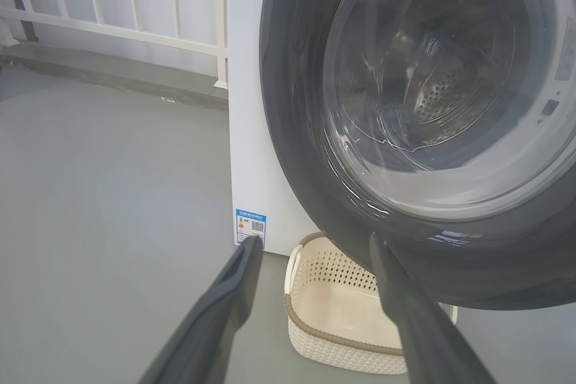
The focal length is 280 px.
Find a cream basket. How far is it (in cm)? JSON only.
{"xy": [345, 328], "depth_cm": 54.6}
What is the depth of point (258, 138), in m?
0.473
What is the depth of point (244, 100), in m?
0.445
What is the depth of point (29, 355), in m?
0.401
